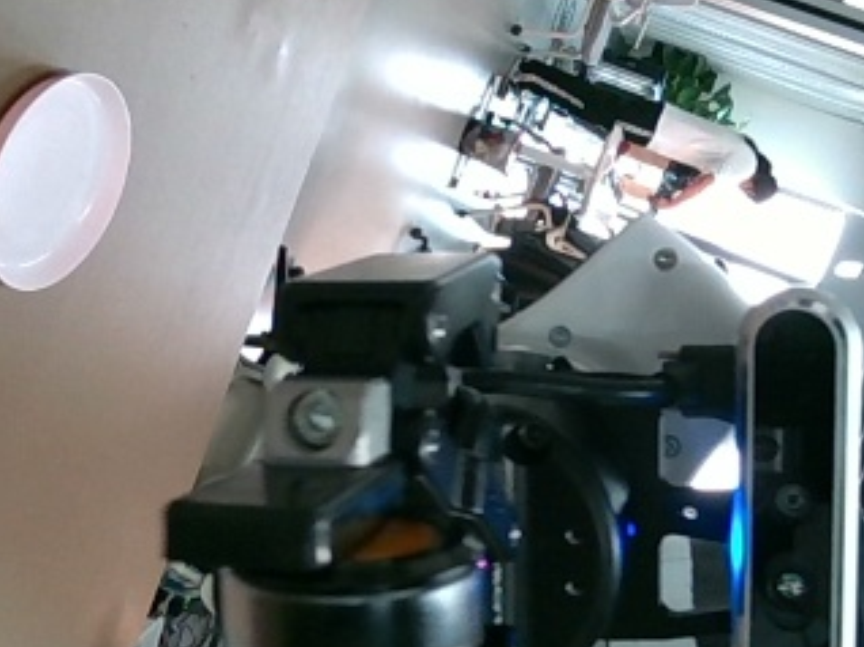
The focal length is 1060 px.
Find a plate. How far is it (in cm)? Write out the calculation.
Pixel: (52, 172)
Edge pixels: (14, 287), (85, 73)
Size in pixels = √((85 - 14)² + (287 - 73)²) = 225 px
True size ≈ 18.4 cm
Depth = focal length × true size / size in pixels = 1060 × 18.4 / 225 = 86.7 cm
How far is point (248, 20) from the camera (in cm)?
110.3
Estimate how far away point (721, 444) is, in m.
0.240
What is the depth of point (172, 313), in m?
1.200
